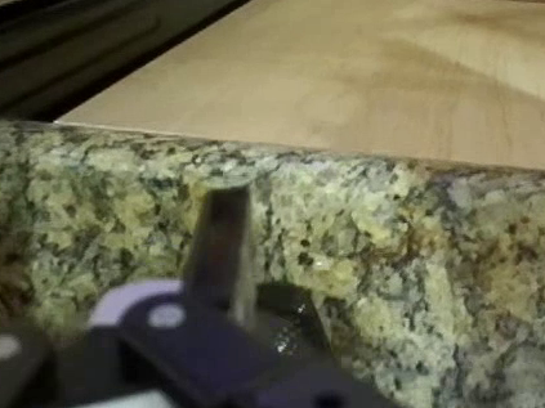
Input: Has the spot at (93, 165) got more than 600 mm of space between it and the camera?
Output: No
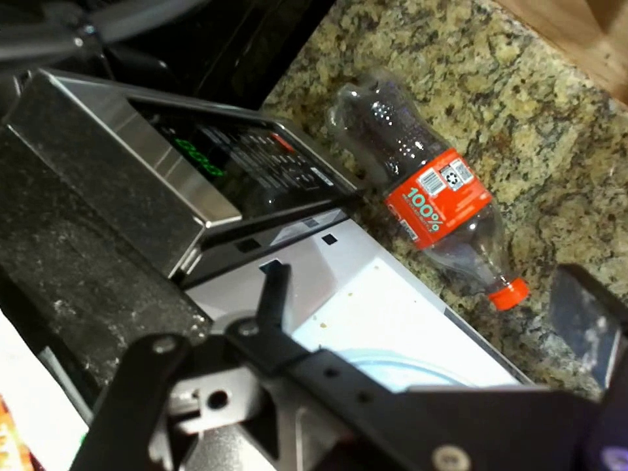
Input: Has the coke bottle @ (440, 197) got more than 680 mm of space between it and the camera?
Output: No
